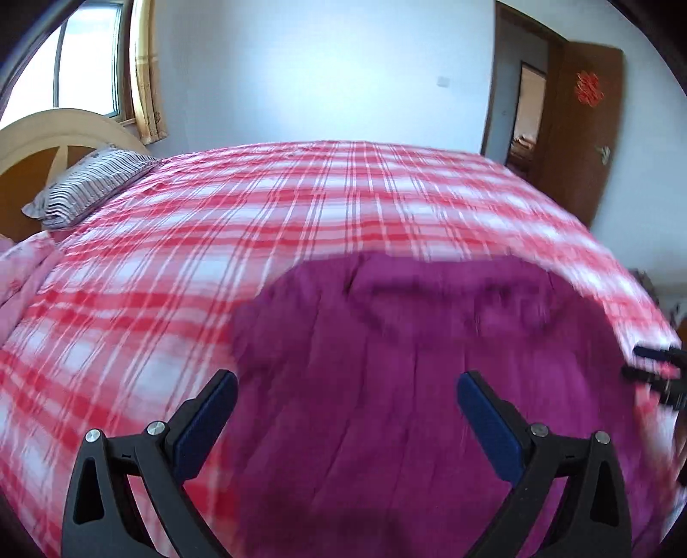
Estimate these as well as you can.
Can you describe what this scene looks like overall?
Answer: A bedroom is seen from above a bed with a red and white plaid cover, with a blurry purple piece of fabric laid out on it. Black gripper fingers with blue pads reach in from the bottom, and part of another gripper shows at the right edge. A window with a curtain is at the upper left, and an open brown door with a red decoration is at the upper right.
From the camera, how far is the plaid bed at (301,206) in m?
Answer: 0.45 m
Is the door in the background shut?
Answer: No, the door is standing open.
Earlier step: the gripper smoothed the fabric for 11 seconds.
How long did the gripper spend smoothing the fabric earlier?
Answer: It spent 11 seconds smoothing the fabric.
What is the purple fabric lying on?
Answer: A bed with a red and white plaid cover
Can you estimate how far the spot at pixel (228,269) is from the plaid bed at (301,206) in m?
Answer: 0.20 m
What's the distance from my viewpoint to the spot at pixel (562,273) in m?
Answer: 0.34 m
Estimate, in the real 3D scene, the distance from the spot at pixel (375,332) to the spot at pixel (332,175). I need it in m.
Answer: 0.49 m
